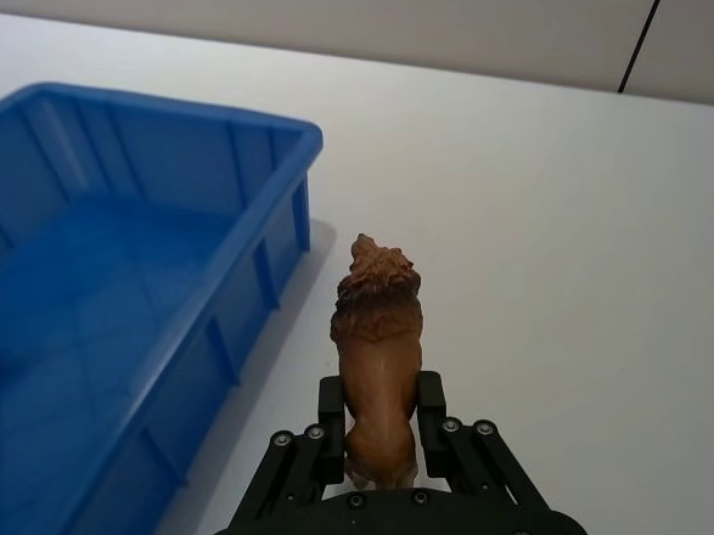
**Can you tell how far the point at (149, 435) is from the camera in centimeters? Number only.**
15.2

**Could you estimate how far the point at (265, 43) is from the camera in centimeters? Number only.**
50.1

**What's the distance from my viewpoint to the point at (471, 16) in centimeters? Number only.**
43.2

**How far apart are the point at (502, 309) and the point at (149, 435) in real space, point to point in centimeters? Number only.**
18.1

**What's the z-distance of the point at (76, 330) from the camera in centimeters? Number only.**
24.1

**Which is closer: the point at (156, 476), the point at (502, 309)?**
point at (156, 476)

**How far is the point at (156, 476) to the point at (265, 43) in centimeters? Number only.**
45.4

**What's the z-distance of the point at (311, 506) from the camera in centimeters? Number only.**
11.1

